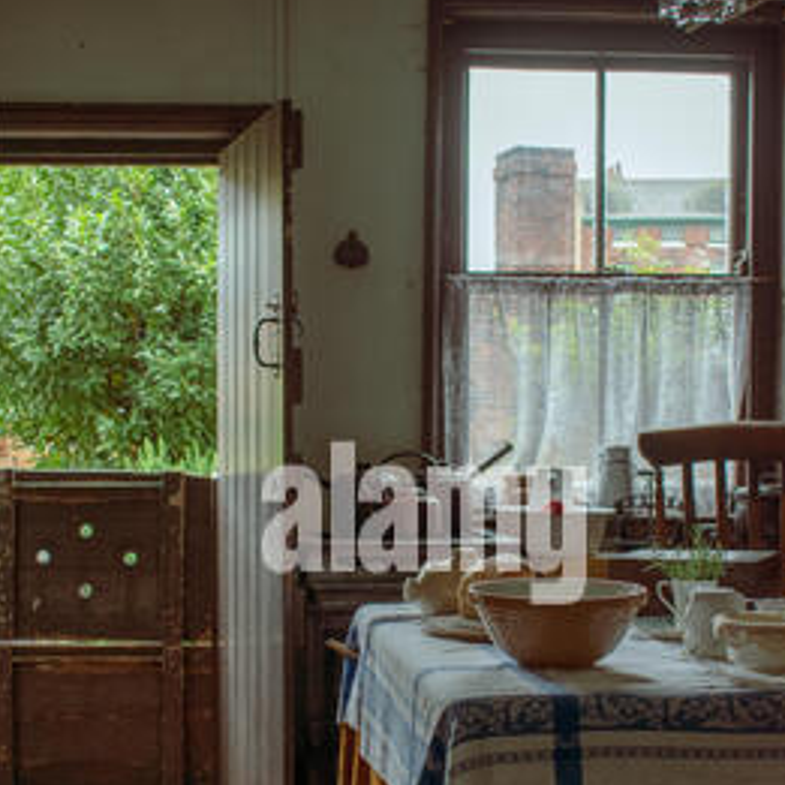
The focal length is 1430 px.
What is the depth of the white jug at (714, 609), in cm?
214.3
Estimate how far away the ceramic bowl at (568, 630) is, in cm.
203.3
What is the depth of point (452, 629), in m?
2.379
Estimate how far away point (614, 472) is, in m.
4.680
